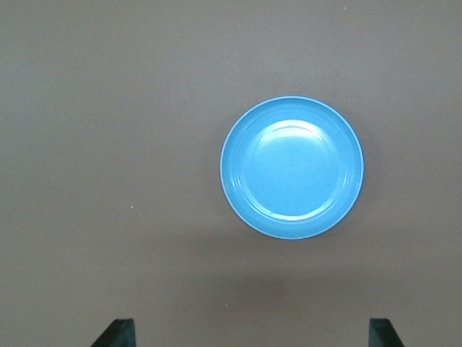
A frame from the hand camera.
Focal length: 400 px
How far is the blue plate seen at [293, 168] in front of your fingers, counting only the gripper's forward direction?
Still 40 centimeters.
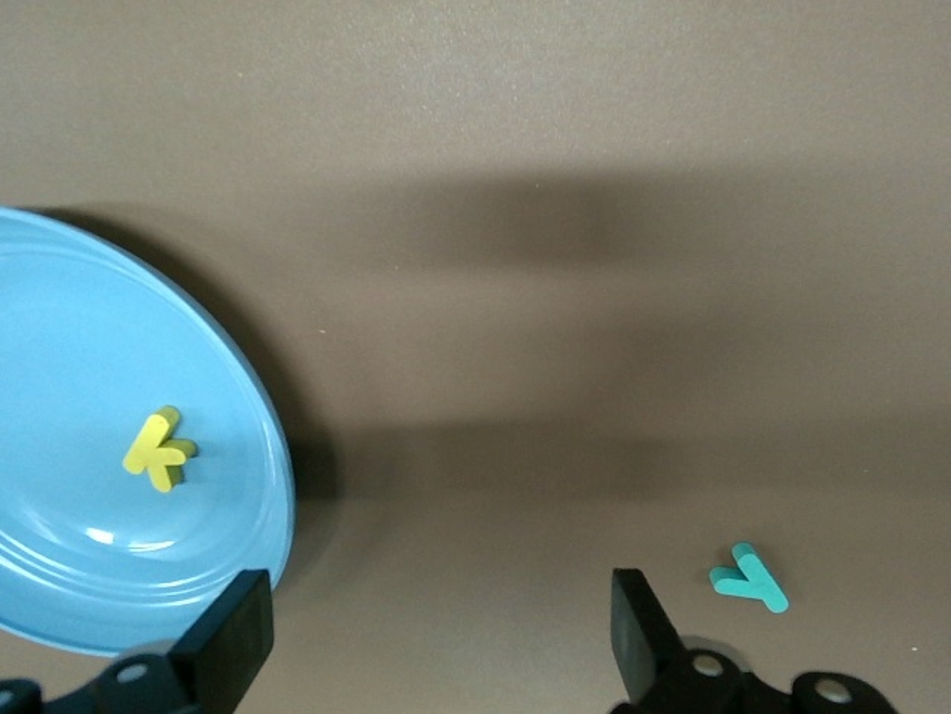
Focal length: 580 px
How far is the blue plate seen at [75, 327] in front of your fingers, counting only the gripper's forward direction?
Still 6 centimeters.
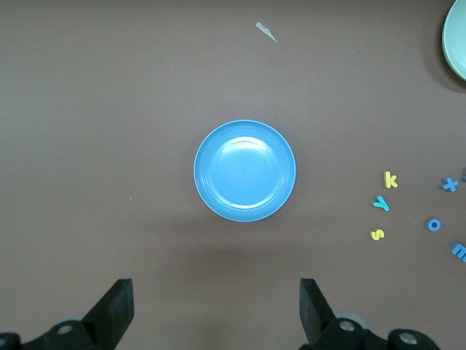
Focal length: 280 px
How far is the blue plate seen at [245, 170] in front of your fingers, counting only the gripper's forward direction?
Still 40 centimeters.
